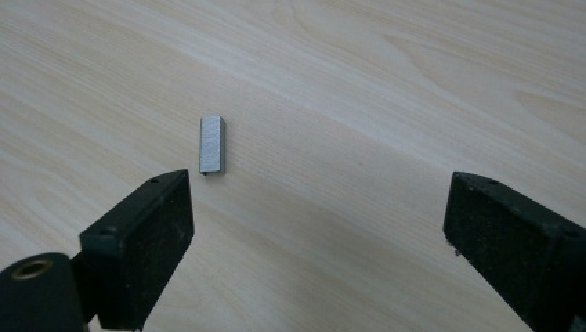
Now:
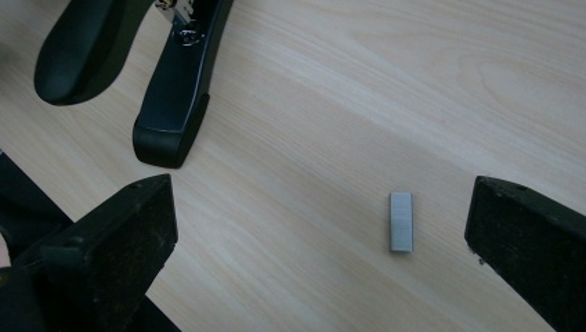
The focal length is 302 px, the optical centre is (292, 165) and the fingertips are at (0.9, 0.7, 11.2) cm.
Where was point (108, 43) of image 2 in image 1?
out of view
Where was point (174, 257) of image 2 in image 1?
out of view
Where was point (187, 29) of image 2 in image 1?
out of view
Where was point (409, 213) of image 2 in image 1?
[218, 136]
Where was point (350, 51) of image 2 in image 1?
out of view
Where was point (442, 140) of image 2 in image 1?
[257, 69]
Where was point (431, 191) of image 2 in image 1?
[247, 116]
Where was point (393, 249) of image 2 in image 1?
[202, 171]
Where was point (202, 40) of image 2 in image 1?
out of view
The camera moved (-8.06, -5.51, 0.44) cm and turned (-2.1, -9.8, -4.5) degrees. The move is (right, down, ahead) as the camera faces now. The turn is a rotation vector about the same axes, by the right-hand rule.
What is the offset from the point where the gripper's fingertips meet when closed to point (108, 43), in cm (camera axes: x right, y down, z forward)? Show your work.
Same point in image 1: out of view, so can't triangulate
Depth ≈ 13.1 cm
Right of the camera ≈ -8.1 cm
Down from the camera ≈ -5.4 cm
From the fingertips = (right, down, depth) - fingertips = (-8.1, -5.4, 13.1) - (0.9, 0.7, 11.2) = (-9.0, -6.1, 1.9) cm
Is that point where the fingertips would close? no
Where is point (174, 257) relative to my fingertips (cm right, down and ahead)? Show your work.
Same point in image 1: out of view, so can't triangulate
Depth ≈ 21.4 cm
Right of the camera = (x - centre x) × depth / focal length = (174 - 292) × 21.4 / 302 = -8.4 cm
Down from the camera = (y - centre y) × depth / focal length = (257 - 165) × 21.4 / 302 = 6.5 cm
From the fingertips = (right, down, depth) - fingertips = (-8.4, 6.5, 21.4) - (0.9, 0.7, 11.2) = (-9.3, 5.8, 10.2) cm
Is that point where the fingertips would close? no
